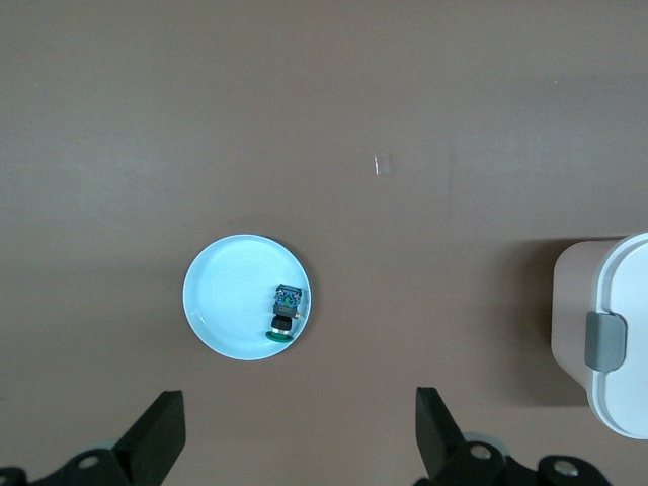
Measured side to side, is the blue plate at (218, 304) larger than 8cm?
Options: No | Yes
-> Yes
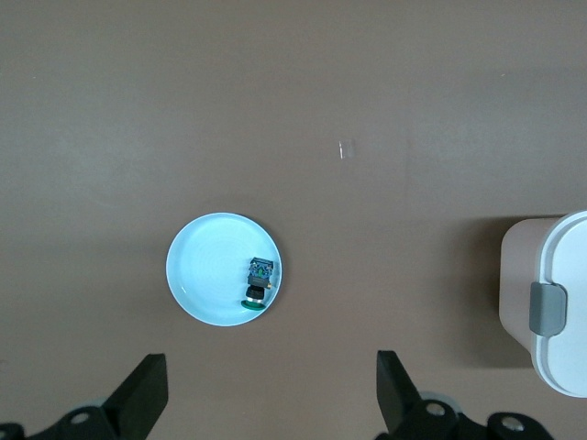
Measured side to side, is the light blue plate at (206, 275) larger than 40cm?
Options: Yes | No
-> No
